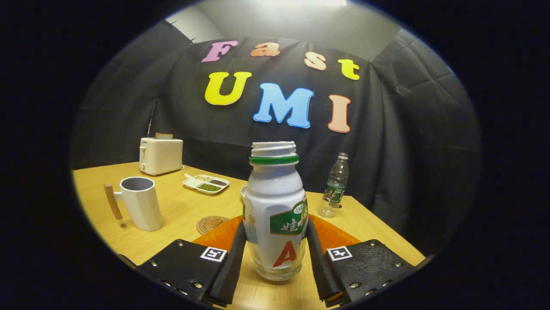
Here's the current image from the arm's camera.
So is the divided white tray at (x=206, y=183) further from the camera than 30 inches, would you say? no
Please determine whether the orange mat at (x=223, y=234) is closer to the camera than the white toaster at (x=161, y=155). yes
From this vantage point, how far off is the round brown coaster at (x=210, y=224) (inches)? 9.2 inches
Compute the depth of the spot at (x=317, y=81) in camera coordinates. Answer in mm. 725 millimetres
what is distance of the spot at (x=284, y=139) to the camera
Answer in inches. 30.1 inches
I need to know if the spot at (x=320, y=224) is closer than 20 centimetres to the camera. yes
